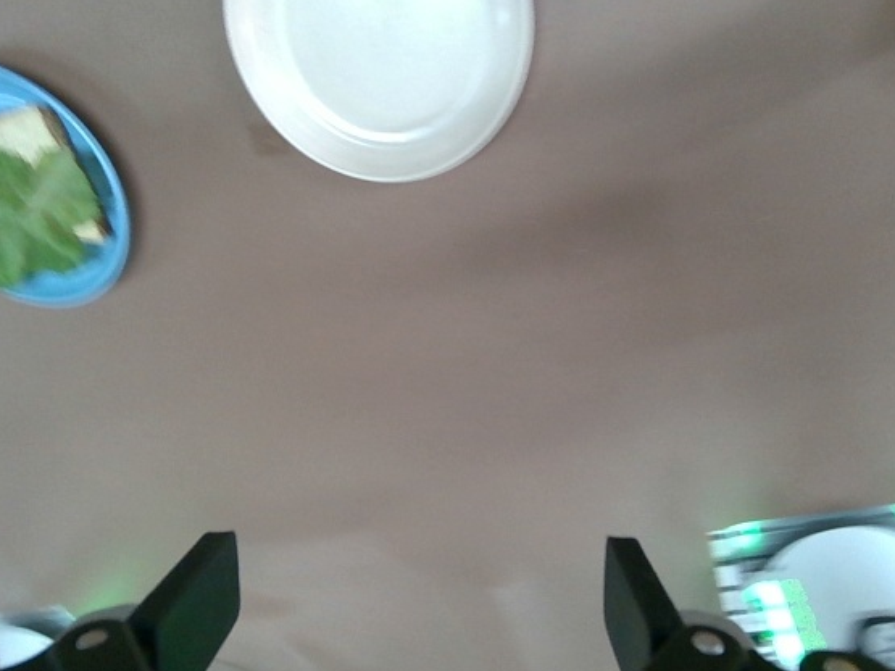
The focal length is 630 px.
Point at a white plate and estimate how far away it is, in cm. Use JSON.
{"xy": [379, 44], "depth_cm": 41.9}
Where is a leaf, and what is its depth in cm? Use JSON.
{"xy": [15, 210], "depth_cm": 49.1}
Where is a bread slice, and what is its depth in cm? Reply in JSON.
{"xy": [29, 133], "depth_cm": 47.2}
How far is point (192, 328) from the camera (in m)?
0.565
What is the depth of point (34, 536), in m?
0.753
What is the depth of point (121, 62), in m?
0.452
